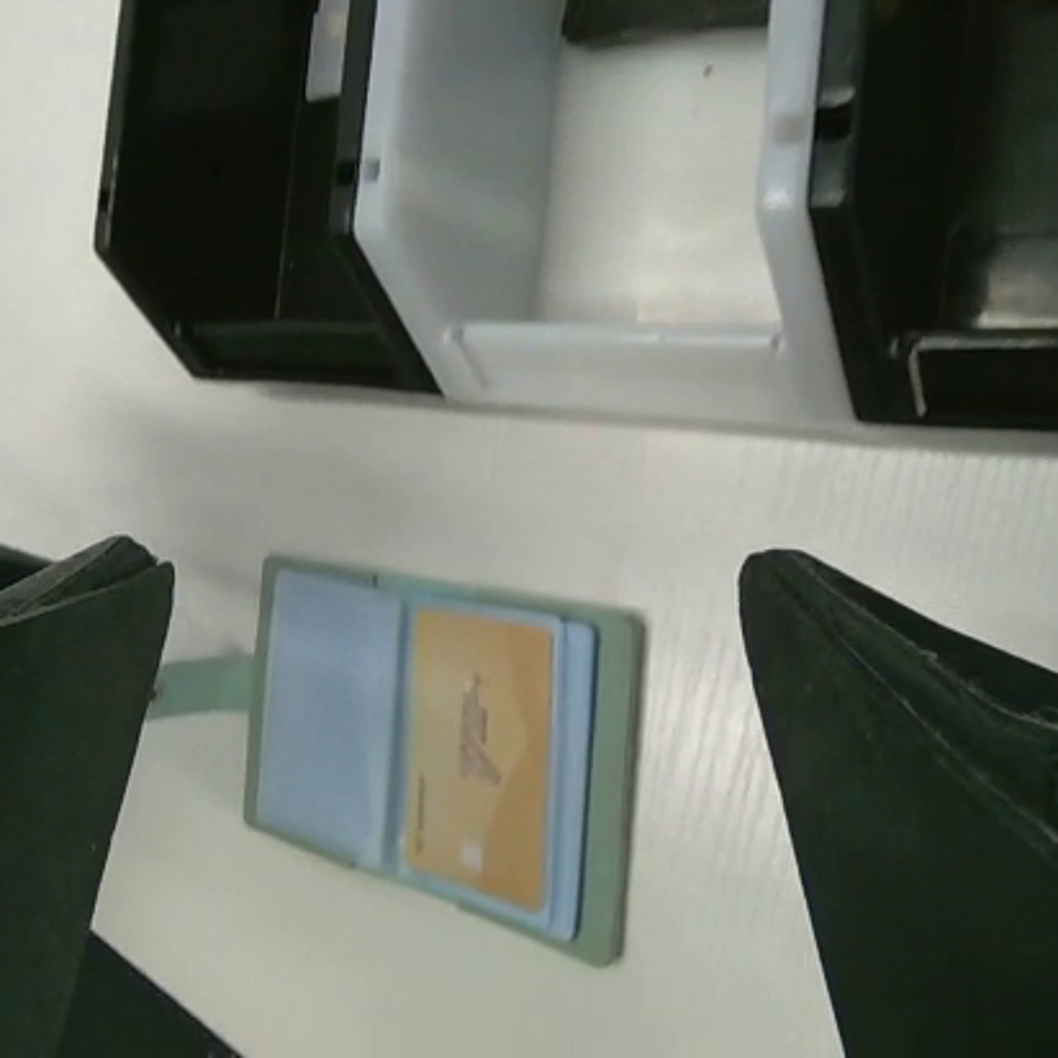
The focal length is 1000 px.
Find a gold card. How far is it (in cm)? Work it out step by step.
Position in the image: (484, 671)
Opposite edges: (474, 887), (483, 615)
Span in the image = √((483 - 474)² + (887 - 615)²) = 272 px
Actual span ≈ 8.6 cm
Distance = focal length × actual span / span in the image = 1000 × 8.6 / 272 = 31.6 cm
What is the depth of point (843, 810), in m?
0.108
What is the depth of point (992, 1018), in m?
0.078
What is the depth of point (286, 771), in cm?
36.2
